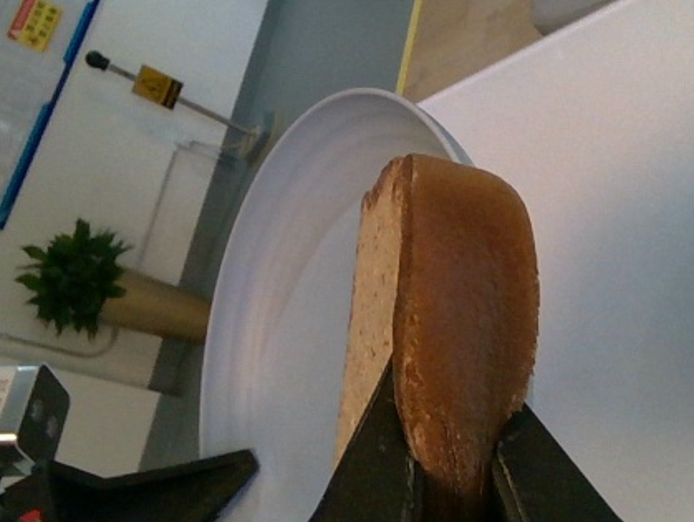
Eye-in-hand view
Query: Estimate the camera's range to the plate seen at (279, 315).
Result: 0.318 m
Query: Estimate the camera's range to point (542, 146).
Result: 0.663 m
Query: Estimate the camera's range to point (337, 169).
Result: 0.274 m
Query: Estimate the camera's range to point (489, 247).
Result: 0.089 m
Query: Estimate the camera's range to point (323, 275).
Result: 0.292 m
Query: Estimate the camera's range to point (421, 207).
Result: 0.089 m
